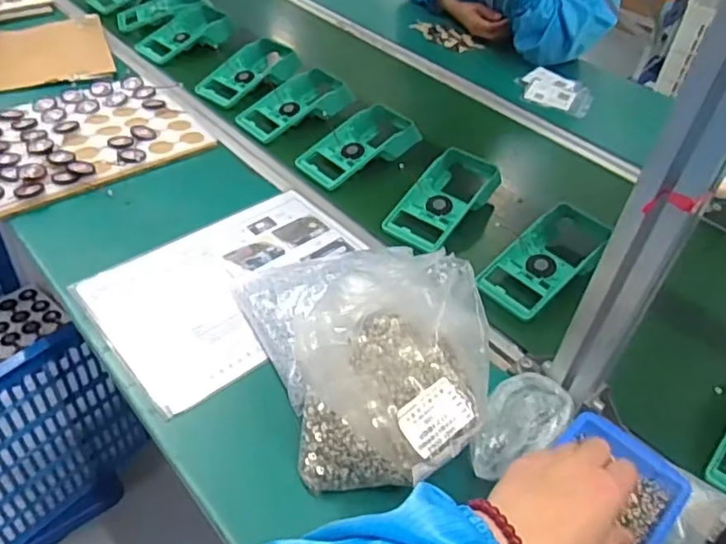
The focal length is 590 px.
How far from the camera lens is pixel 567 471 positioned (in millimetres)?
405

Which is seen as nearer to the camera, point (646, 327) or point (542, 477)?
point (542, 477)

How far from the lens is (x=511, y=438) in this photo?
19.98 inches

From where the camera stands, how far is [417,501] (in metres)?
0.35

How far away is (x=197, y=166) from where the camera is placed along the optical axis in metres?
0.82

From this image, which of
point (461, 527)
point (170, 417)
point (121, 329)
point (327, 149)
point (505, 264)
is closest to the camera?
point (461, 527)

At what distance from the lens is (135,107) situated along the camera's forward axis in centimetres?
89.3

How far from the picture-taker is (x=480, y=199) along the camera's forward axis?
78.1cm

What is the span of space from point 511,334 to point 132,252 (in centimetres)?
46.8

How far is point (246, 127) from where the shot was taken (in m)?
0.89

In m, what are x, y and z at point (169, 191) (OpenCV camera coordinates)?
(-0.254, -0.106, 0.775)

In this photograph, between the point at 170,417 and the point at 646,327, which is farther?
the point at 646,327

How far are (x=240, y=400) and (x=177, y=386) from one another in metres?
0.06

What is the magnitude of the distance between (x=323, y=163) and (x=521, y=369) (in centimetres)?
40.4

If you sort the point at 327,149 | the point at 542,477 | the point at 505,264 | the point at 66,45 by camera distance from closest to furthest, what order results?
the point at 542,477, the point at 505,264, the point at 327,149, the point at 66,45

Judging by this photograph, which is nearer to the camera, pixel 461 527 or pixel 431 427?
pixel 461 527

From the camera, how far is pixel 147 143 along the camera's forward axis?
2.722 ft

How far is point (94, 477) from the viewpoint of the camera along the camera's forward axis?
1.07 meters

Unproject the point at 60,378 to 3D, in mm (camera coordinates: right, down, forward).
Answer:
(-462, 163, 902)

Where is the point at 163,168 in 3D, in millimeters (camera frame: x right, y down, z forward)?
(-271, -141, 803)

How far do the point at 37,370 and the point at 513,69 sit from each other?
3.147 feet

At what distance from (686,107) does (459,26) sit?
39.49 inches

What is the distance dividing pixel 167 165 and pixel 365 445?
53.0cm
